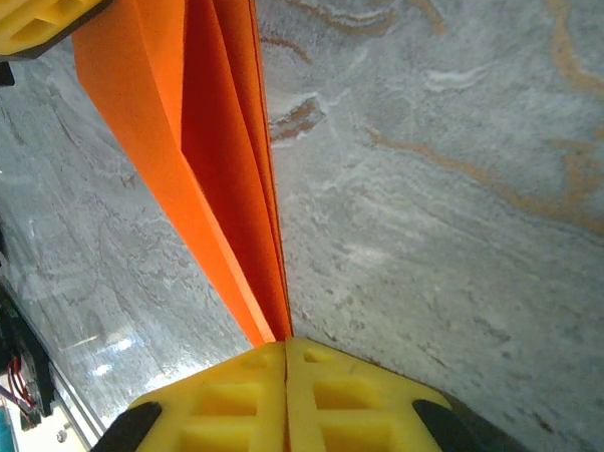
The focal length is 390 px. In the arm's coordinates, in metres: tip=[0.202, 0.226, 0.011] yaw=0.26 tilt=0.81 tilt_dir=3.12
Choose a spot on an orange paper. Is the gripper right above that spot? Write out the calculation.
Orange paper: at (168, 61)
Going straight down, the gripper lands at: (295, 355)
Gap right in the picture ≈ -0.041 m
Gap up in the picture ≈ 0.072 m
Picture right, in the arm's axes = (cos(yaw), sin(yaw)) = (cos(0.26), sin(0.26)) = (0.966, 0.257)
Picture up, in the arm's axes = (-sin(yaw), cos(yaw)) = (-0.257, 0.966)
Move = gap right · picture right + gap up · picture up = -0.041 · (0.966, 0.257) + 0.072 · (-0.257, 0.966) = (-0.058, 0.059) m
New position = tip + move = (0.202, 0.226) + (-0.058, 0.059) = (0.144, 0.285) m
Distance to move = √((-0.058)² + 0.059²) = 0.083 m
Lined up (within 0.02 m)? 0.083 ≥ 0.02, so no
